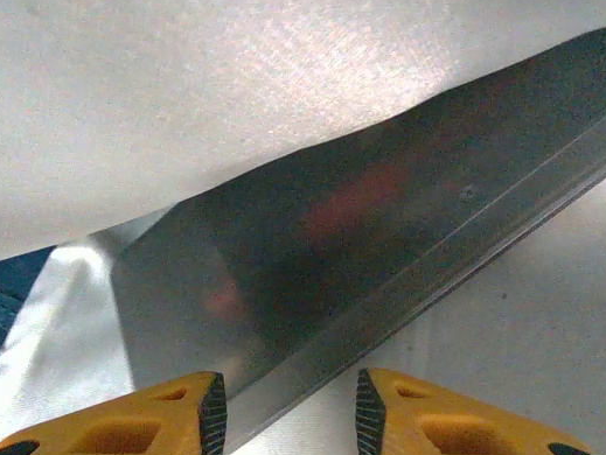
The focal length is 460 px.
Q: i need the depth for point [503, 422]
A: Around 0.07 m.
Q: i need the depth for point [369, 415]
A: Around 0.09 m.
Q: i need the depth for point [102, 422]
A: Around 0.07 m.
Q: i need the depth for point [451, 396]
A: Around 0.08 m.
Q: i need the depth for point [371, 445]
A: Around 0.08 m.
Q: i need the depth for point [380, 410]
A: Around 0.08 m.
